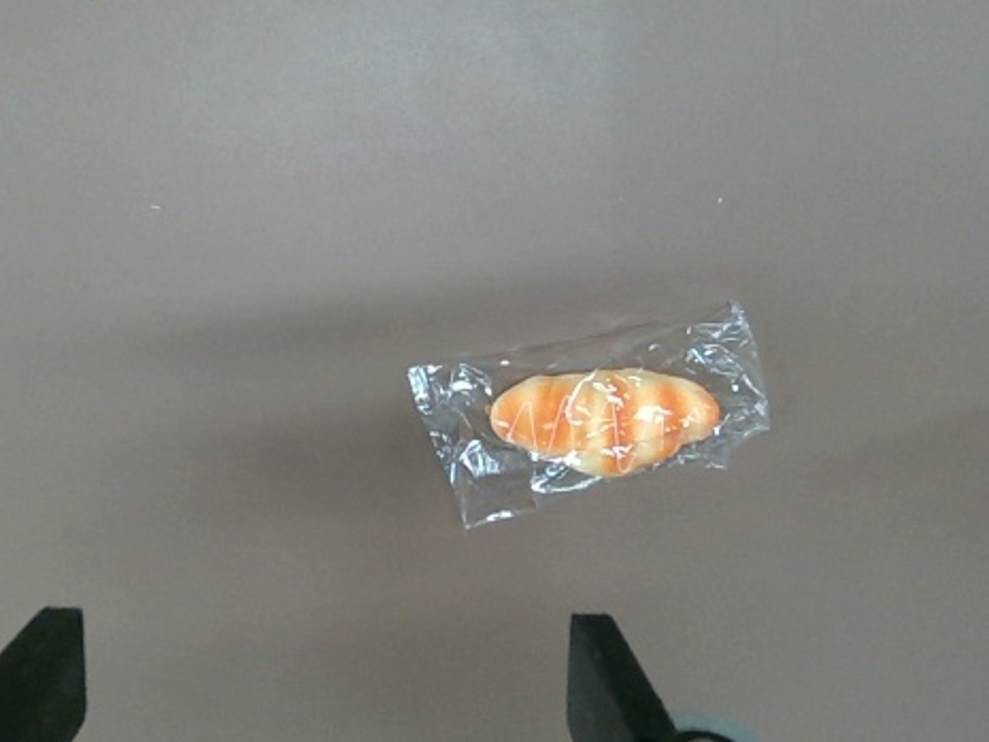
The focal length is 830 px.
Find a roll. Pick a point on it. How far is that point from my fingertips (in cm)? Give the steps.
Where the fingertips would meet: at (319, 583), depth ≈ 16.3 cm
Roll: at (598, 419), depth ≈ 47.3 cm
Ahead = object depth − fingertip depth = 47.3 − 16.3 = 31.0 cm
Right of the fingertips ≈ 13.7 cm
Down from the fingertips ≈ 0.5 cm
Distance = √(ahead² + right² + down²) = √(31.0² + 13.7² + 0.5²) = 33.9 cm
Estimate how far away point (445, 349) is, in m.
0.504
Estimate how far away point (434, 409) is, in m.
0.505
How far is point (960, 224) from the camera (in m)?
0.483
